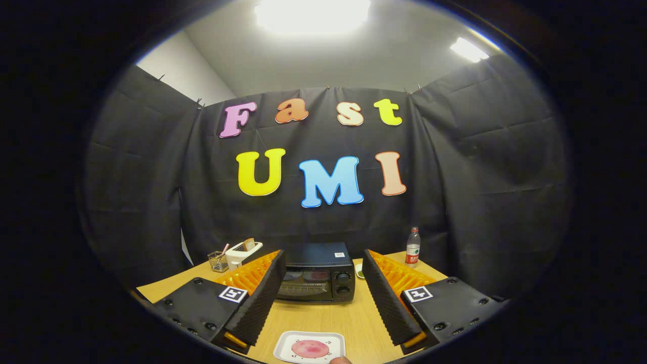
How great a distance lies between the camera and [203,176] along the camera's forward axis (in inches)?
36.49

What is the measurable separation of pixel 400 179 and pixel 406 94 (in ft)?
3.099

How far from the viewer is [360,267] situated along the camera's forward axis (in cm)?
67.1

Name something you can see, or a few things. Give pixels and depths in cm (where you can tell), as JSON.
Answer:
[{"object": "black toaster oven", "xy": [316, 278], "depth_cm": 39.1}, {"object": "wooden table", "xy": [323, 318]}, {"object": "white pop-up toaster", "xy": [242, 252], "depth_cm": 55.7}, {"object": "small wire basket", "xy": [218, 261]}, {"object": "clear plastic bottle", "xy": [413, 247]}, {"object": "small white square plate", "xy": [288, 343]}]

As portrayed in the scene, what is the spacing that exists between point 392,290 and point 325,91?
4.602ft

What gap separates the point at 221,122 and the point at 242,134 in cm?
30.1

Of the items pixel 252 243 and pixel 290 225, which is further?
pixel 290 225

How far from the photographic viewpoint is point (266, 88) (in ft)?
5.716

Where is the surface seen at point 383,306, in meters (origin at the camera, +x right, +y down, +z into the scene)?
(0.035, 0.084, 0.073)

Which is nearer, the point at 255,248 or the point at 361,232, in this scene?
the point at 255,248

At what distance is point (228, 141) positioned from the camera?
0.993 metres

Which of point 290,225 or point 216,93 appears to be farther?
point 216,93

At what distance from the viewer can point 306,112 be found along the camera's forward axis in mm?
1067

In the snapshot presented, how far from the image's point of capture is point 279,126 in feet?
3.366

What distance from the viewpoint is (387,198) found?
94.4cm

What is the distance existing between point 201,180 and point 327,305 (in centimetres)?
114.0

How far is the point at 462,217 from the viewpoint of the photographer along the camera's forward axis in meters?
0.682

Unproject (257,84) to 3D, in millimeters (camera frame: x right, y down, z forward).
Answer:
(-951, -1618, 1669)
